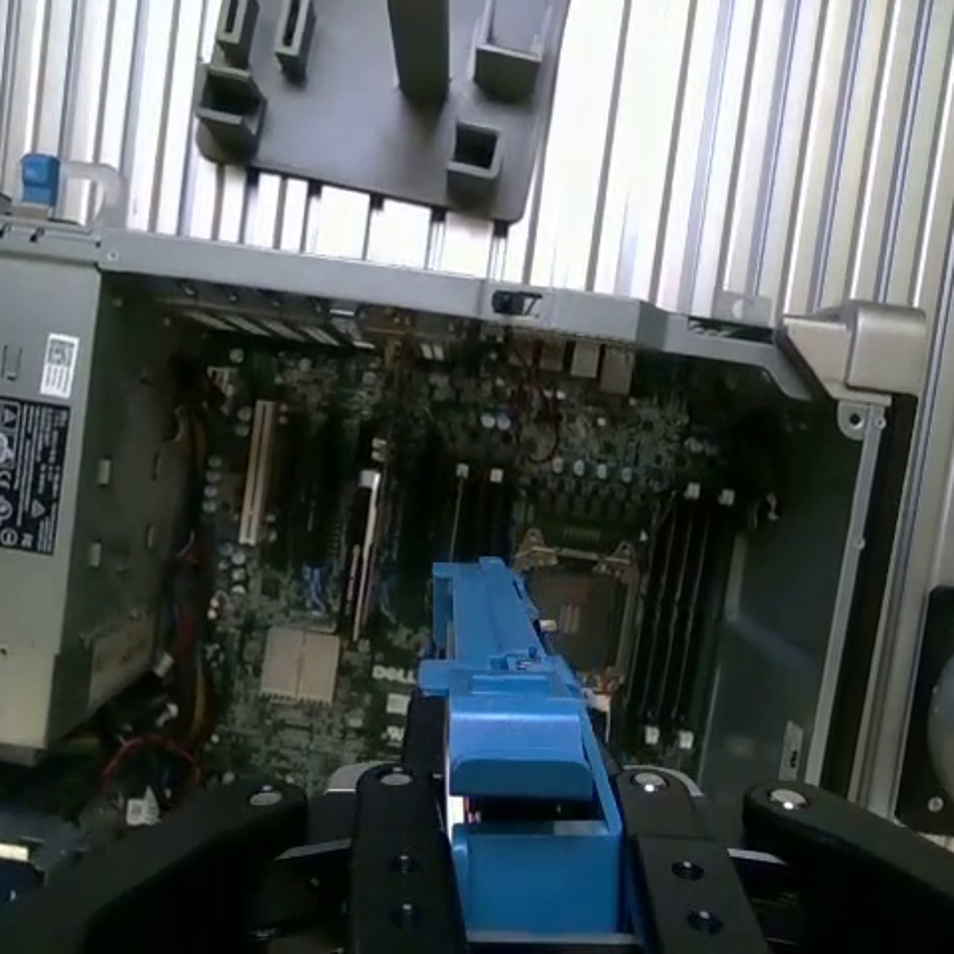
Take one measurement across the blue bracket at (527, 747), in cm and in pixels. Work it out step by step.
True span ≈ 2.2 cm
Edge pixels: (447, 763), (593, 735)
Span in pixels = sqrt((593 - 447)^2 + (763 - 735)^2) = 149 px
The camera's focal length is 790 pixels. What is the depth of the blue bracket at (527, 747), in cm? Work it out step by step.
Distance from the camera = focal length * true span / span in pixels = 790 * 2.2 / 149 = 11.7 cm
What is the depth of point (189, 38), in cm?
48.7
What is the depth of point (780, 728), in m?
0.394
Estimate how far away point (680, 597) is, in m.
0.488
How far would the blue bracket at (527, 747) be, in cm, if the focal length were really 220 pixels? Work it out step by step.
Distance from the camera = focal length * true span / span in pixels = 220 * 2.2 / 149 = 3.2 cm
